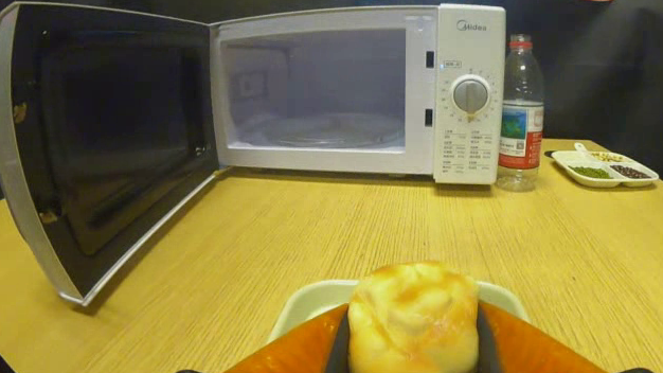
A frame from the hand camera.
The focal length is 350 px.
Q1. How far into the scene is the small white divided dish, counting from the camera? Tell me briefly.
A1. Its depth is about 39.9 cm.

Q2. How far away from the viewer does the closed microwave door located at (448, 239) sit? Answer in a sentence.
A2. The camera can't see the closed microwave door from here.

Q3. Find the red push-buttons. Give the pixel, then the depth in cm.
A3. I can't find the red push-buttons in this picture.

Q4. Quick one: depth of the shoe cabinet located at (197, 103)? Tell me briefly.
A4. The camera can't see the shoe cabinet from here.

Q5. what is distance of the golden bread bun to the camera
Tell me briefly.
A5. I'd estimate 11.1 cm.

Q6. Where in the image do you see a white microwave, and how far from the camera (in cm)?
A6. (359, 92), 43.0 cm

Q7. The spot at pixel (637, 155) is how far from the wooden table located at (575, 252)? Tell me briefly.
A7. I'd say 56.3 cm.

Q8. Say the depth of the spot at pixel (599, 273). Tell me briefly.
A8. Roughly 21.3 cm from the viewpoint.

